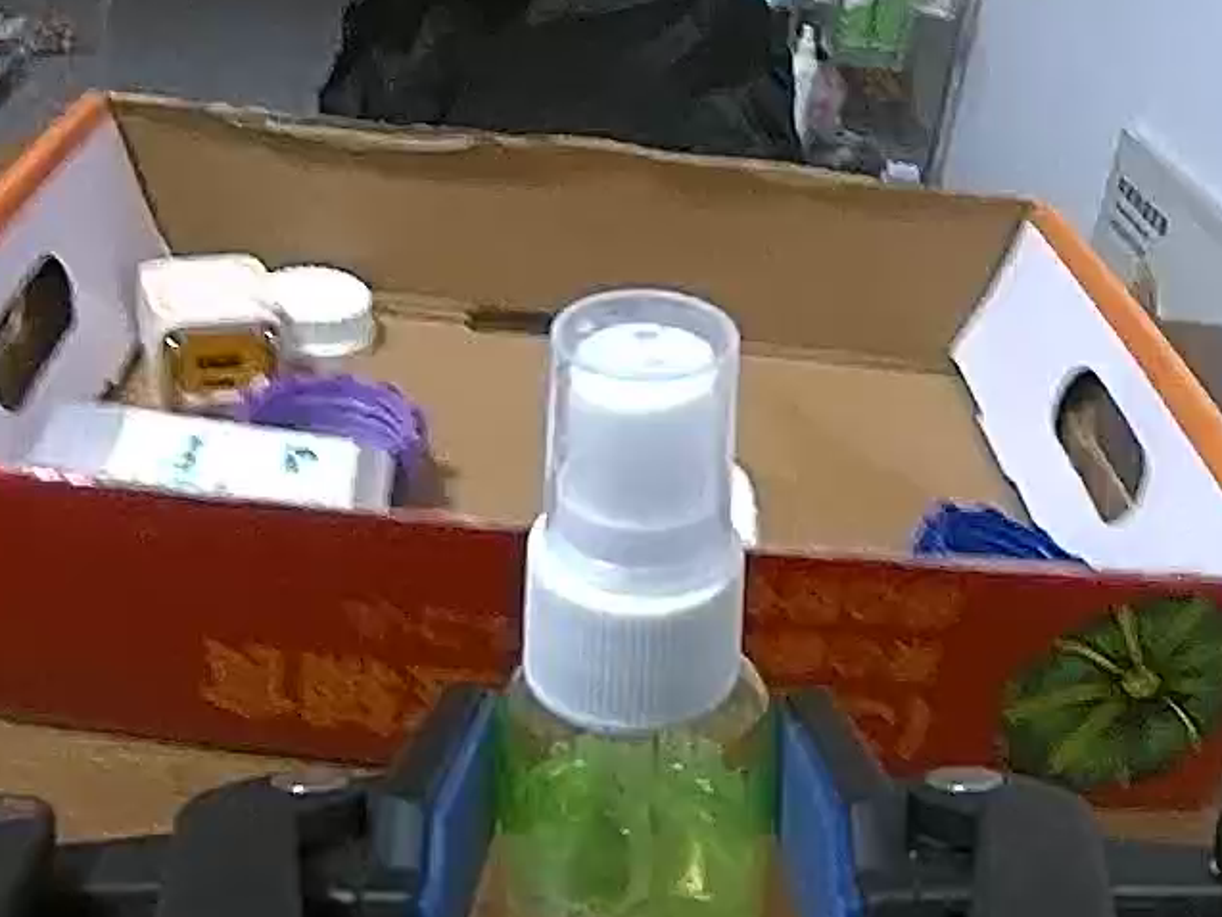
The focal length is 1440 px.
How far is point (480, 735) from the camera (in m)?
0.128
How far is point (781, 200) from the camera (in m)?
0.487
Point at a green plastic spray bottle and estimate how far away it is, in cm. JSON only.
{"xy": [632, 716], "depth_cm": 12.8}
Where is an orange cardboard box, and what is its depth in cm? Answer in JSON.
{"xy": [931, 344], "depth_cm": 51.4}
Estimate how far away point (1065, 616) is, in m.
0.289
